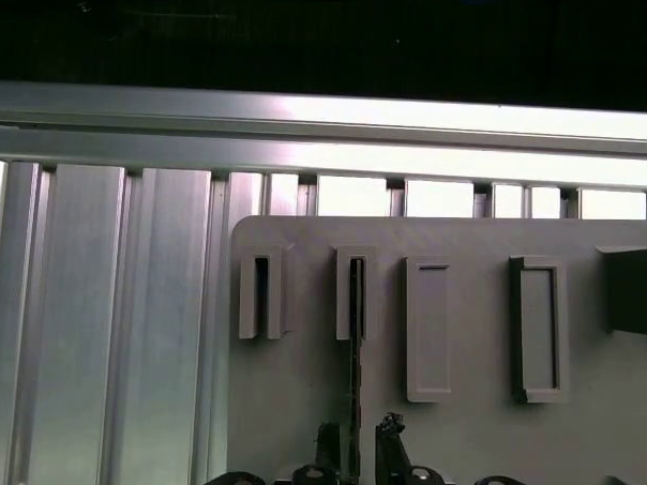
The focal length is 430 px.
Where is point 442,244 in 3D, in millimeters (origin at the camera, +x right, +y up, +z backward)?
(51, -1, -183)

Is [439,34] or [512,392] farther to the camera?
[439,34]

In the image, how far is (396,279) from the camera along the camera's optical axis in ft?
0.595

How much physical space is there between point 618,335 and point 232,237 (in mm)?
173

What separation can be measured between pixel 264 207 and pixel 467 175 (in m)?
0.093

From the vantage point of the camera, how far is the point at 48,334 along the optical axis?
0.183 metres

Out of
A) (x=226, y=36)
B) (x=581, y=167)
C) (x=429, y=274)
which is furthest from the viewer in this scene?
(x=226, y=36)

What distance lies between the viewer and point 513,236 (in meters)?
0.185

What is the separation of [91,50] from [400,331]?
1121 millimetres

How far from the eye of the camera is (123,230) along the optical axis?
18.8 centimetres

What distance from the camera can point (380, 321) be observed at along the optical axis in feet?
0.591

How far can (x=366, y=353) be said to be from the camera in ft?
0.590

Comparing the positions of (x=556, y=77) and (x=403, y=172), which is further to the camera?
(x=556, y=77)

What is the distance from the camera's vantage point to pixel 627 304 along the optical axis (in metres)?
0.169

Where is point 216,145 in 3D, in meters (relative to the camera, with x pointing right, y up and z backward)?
(-0.048, 0.044, -0.191)

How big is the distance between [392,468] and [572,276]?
0.400ft

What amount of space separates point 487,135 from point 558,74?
3.371 feet

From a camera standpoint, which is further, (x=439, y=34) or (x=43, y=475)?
(x=439, y=34)

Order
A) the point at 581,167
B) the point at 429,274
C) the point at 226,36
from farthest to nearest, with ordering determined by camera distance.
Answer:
the point at 226,36, the point at 581,167, the point at 429,274

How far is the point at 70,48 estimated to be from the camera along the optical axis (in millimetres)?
1001

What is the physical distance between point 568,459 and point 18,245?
257 mm

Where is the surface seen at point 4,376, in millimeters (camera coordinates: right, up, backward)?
(-139, -59, -181)

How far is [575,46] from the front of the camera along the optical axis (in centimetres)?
102.9
